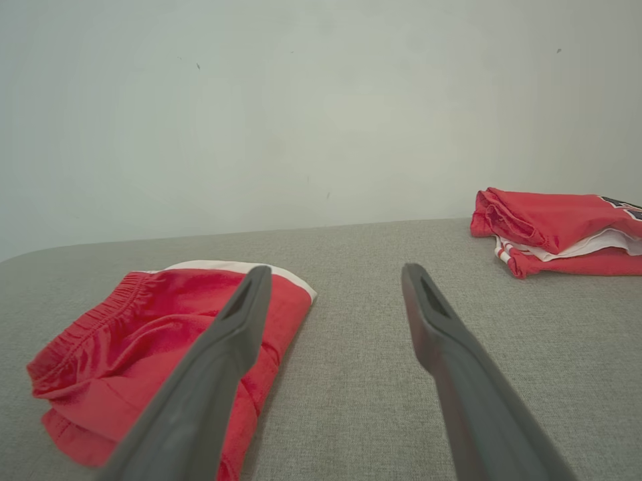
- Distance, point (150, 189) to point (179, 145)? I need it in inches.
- 4.6 inches.
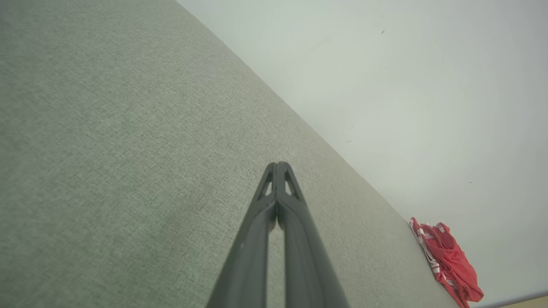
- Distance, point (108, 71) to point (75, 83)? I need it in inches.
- 1.3 inches.
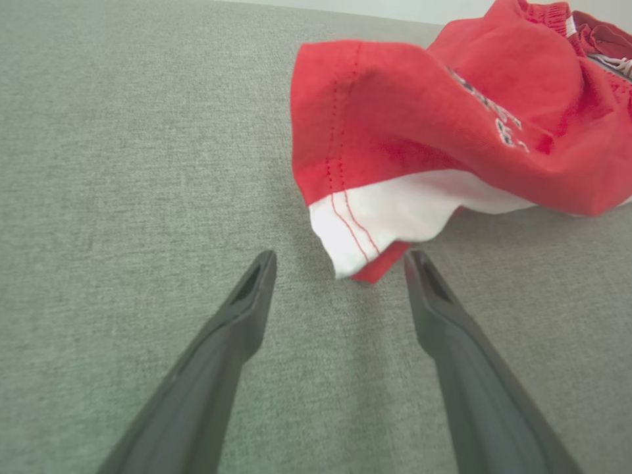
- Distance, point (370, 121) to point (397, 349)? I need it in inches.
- 3.3 inches.
